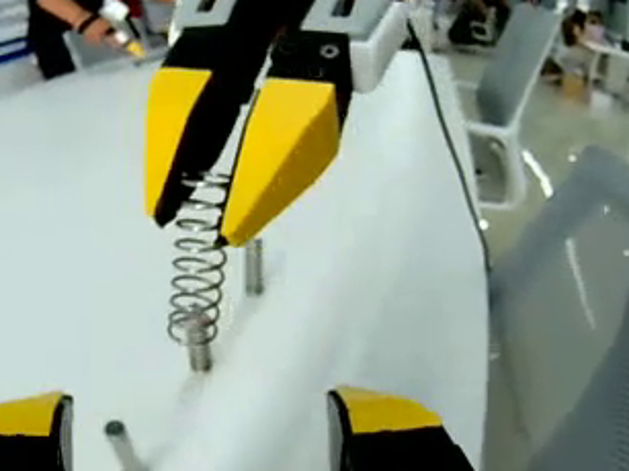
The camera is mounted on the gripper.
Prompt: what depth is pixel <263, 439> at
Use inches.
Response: 10

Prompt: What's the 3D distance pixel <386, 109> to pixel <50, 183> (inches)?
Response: 26

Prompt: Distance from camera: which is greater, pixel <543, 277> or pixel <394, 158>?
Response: pixel <394, 158>

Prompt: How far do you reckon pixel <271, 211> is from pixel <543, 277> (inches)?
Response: 13

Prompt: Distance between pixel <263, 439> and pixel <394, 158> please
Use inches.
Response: 19

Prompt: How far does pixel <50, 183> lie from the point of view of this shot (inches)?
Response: 20

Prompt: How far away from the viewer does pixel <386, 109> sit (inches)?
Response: 34

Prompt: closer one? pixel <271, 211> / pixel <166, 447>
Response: pixel <271, 211>

